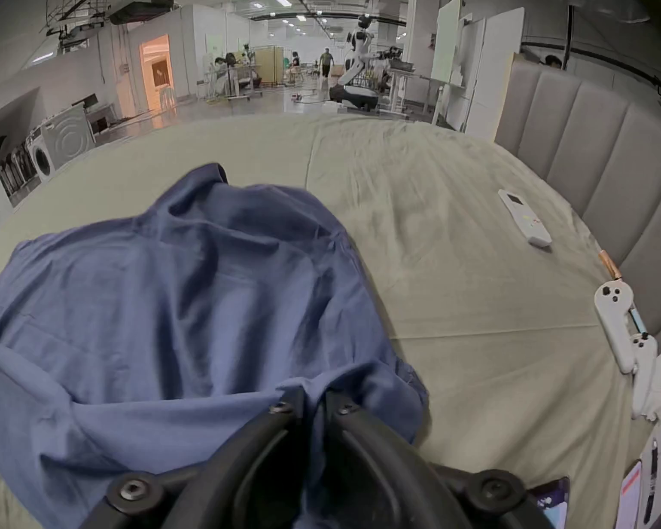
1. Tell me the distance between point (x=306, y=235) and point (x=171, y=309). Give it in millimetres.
Approx. 124 mm.
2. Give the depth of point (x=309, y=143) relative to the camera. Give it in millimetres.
Approx. 438 mm.
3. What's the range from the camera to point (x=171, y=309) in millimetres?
Approx. 150 mm.
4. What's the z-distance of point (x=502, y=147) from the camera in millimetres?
Approx. 647 mm.
